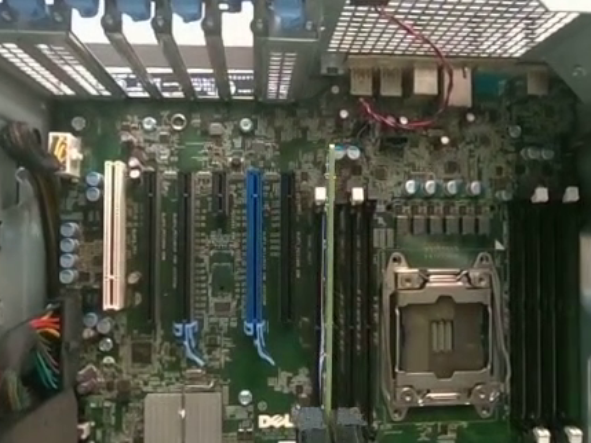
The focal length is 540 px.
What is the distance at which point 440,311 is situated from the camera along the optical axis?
13.13 inches

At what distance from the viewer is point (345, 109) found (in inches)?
13.23

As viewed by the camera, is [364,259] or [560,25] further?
[364,259]

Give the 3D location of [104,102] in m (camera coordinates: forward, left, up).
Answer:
(0.327, 0.115, 0.072)

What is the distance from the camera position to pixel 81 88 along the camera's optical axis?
0.301 m

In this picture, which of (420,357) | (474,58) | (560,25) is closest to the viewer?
(560,25)

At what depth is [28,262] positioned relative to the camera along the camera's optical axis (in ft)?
0.976

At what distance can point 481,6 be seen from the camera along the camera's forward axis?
239mm

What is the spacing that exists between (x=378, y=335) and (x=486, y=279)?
7.6 centimetres

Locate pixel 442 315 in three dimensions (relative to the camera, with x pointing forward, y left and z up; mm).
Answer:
(334, -91, -58)

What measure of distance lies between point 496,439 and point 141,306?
9.23 inches

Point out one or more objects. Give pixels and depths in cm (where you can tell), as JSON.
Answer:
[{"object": "ram", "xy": [331, 271]}, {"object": "empty processor socket", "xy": [440, 333], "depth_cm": 33.3}]

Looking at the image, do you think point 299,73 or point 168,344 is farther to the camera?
point 168,344

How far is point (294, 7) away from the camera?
0.710 feet

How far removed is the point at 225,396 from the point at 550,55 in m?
0.268

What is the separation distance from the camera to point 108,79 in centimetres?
28.6

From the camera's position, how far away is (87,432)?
12.38 inches

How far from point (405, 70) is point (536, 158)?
4.09 inches
